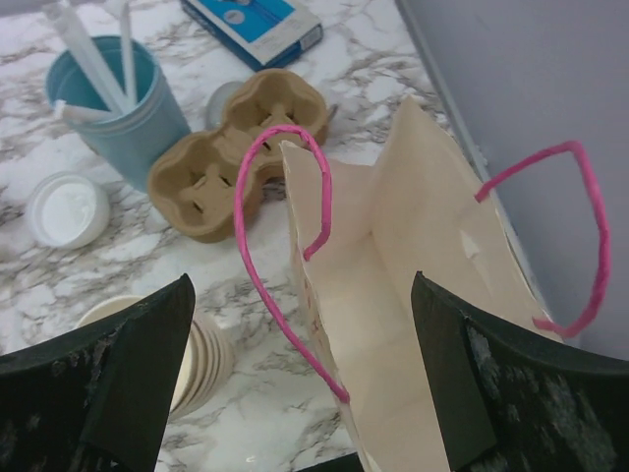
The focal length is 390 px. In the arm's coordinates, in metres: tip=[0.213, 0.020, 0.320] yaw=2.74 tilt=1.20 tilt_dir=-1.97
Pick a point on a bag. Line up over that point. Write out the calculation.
Bag: at (405, 215)
Spot straight below the gripper: (312, 343)
Gap right in the image ~ 0.082 m
Gap up in the image ~ 0.094 m
Image right, in the arm's axes = (cos(yaw), sin(yaw)) = (cos(2.74), sin(2.74)) = (-0.920, 0.391)
Image up, in the arm's axes = (-sin(yaw), cos(yaw)) = (-0.391, -0.920)
Move = gap right * image right + gap up * image up = 0.082 * (-0.920, 0.391) + 0.094 * (-0.391, -0.920) = (-0.112, -0.054) m
Target = tip + move = (0.213, 0.020) + (-0.112, -0.054) = (0.101, -0.034) m
Length of the move = sqrt((-0.112)**2 + (-0.054)**2) = 0.124 m
Lined up already (within 0.02 m)? 0.124 >= 0.02, so no
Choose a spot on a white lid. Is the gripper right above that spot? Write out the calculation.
White lid: at (69, 206)
Spot straight below the gripper: (312, 343)
Gap right in the image ~ -0.291 m
Gap up in the image ~ 0.158 m
Image right, in the arm's axes = (cos(yaw), sin(yaw)) = (cos(2.74), sin(2.74)) = (-0.920, 0.391)
Image up, in the arm's axes = (-sin(yaw), cos(yaw)) = (-0.391, -0.920)
Move = gap right * image right + gap up * image up = -0.291 * (-0.920, 0.391) + 0.158 * (-0.391, -0.920) = (0.206, -0.259) m
Target = tip + move = (0.213, 0.020) + (0.206, -0.259) = (0.419, -0.239) m
Length of the move = sqrt(0.206**2 + (-0.259)**2) = 0.331 m
Lined up (within 0.02 m)? 0.331 >= 0.02, so no
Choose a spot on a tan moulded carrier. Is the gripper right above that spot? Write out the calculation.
Tan moulded carrier: at (193, 177)
Spot straight below the gripper: (312, 343)
Gap right in the image ~ -0.137 m
Gap up in the image ~ 0.184 m
Image right, in the arm's axes = (cos(yaw), sin(yaw)) = (cos(2.74), sin(2.74)) = (-0.920, 0.391)
Image up, in the arm's axes = (-sin(yaw), cos(yaw)) = (-0.391, -0.920)
Move = gap right * image right + gap up * image up = -0.137 * (-0.920, 0.391) + 0.184 * (-0.391, -0.920) = (0.054, -0.223) m
Target = tip + move = (0.213, 0.020) + (0.054, -0.223) = (0.267, -0.203) m
Length of the move = sqrt(0.054**2 + (-0.223)**2) = 0.229 m
Lined up (within 0.02 m)? 0.229 >= 0.02, so no
